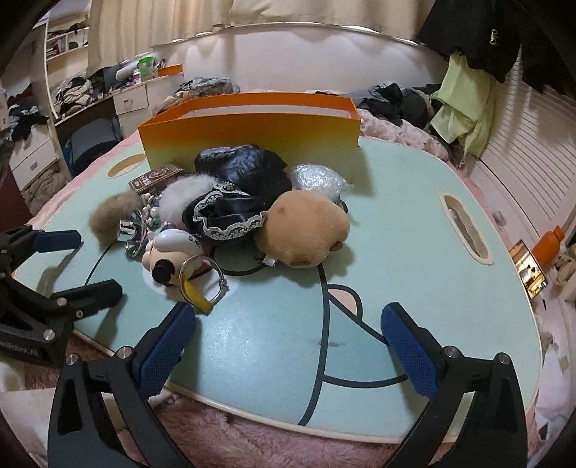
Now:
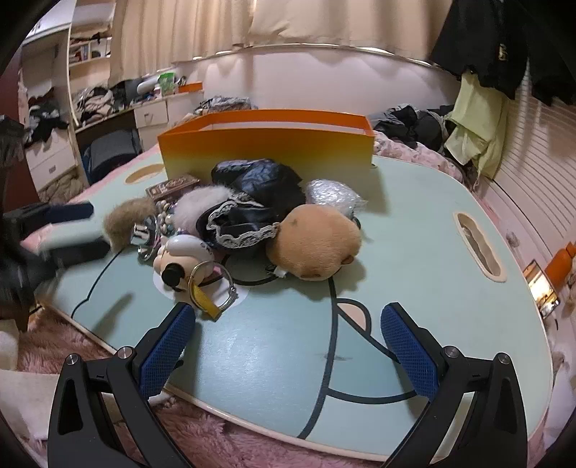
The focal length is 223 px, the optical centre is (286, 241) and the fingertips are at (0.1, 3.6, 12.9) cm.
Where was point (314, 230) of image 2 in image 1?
[301, 217]
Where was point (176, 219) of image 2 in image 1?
[161, 211]
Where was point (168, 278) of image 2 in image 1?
[159, 275]
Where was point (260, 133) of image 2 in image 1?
[241, 117]
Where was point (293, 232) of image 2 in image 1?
[280, 220]
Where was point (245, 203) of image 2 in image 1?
[231, 193]
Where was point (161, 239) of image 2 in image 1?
[148, 234]
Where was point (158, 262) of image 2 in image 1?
[147, 258]
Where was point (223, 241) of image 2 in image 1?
[210, 233]
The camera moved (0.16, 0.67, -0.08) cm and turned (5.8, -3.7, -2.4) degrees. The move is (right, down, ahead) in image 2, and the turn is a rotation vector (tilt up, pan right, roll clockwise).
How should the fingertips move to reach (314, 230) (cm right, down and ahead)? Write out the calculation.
Match in image 1: (301, 217)
Lens distortion: small
Corrected for the turn = (301, 217) rotated by (-5.8, 3.7, 2.4) degrees = (316, 241)
Shift in y = 241 - 230 = 11 px
Pixels from centre = 241 - 241 = 0 px
Depth = (focal length * move down - pixels from centre * move ahead) / shift = (223 * 0.67 - 0 * (-0.08)) / 11 = (149.41 - 0) / 11 = 149.41 / 11 = 13.6 cm
Right of the camera = (x - centre x) * depth / focal length = (314 - 286) * 13.6 / 223 = 1.7 cm
Down from the camera = (y - centre y) * depth / focal length = (230 - 241) * 13.6 / 223 = -0.7 cm
Offset = (right, down, depth) - fingertips = (1.7, -0.7, 13.6) - (0.1, 3.6, 12.9) = (1.6, -4.3, 0.7) cm
Between the fingers? no
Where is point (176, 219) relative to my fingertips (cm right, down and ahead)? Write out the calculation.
Match in image 1: (161, 211)
Lens distortion: too large to triangulate
Depth by eye: about 15.6 cm
Right of the camera: about -8.5 cm
Down from the camera: about -1.8 cm
Offset = (right, down, depth) - fingertips = (-8.5, -1.8, 15.6) - (0.1, 3.6, 12.9) = (-8.6, -5.4, 2.7) cm
Between the fingers? no
